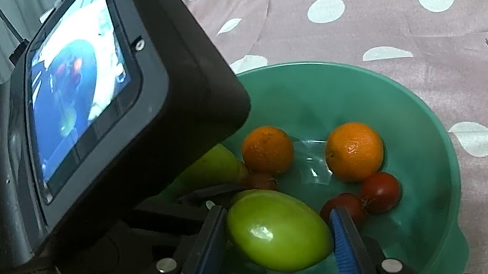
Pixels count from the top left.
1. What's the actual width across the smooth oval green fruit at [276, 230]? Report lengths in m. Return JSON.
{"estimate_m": 0.042}
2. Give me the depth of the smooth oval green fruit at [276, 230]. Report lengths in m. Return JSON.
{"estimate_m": 0.099}
